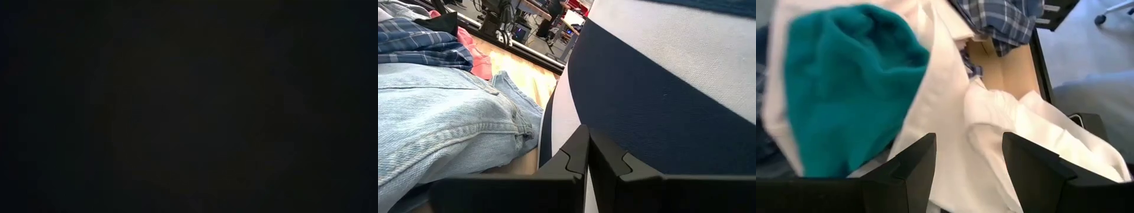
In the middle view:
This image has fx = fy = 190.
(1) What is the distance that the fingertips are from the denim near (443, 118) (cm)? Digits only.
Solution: 11.0
